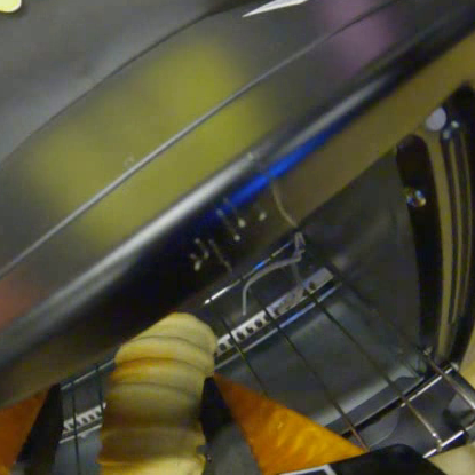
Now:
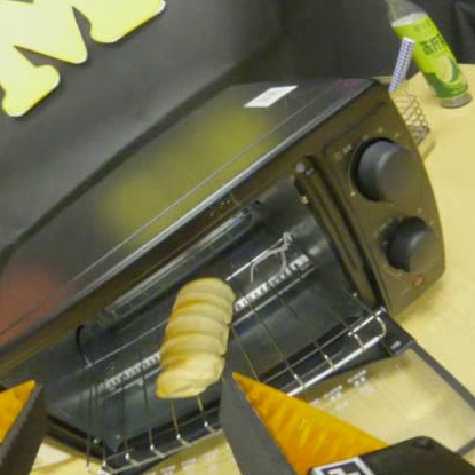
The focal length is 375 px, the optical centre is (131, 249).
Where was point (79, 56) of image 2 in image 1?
[12, 4]
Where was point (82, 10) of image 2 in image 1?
out of view
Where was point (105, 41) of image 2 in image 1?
out of view
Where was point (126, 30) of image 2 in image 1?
out of view
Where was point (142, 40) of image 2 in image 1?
out of view
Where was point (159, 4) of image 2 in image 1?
out of view
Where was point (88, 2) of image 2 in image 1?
out of view
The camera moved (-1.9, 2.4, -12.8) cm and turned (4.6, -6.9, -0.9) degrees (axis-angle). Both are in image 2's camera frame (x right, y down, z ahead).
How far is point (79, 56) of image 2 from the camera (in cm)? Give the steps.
Match in image 1: (12, 4)
Lens distortion: too large to triangulate
Depth by eye ≈ 56.0 cm
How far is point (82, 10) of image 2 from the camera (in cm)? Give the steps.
Match in image 1: out of view, so can't triangulate
Depth by eye ≈ 53.5 cm
